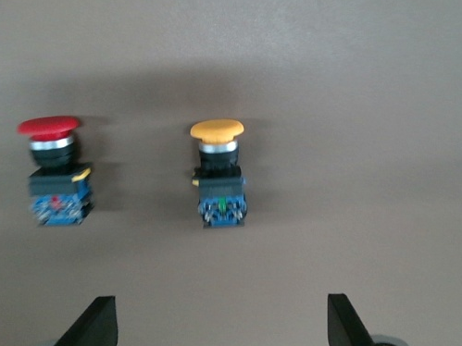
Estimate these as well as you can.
The true length of the yellow button, not its pixel size, is 0.038 meters.
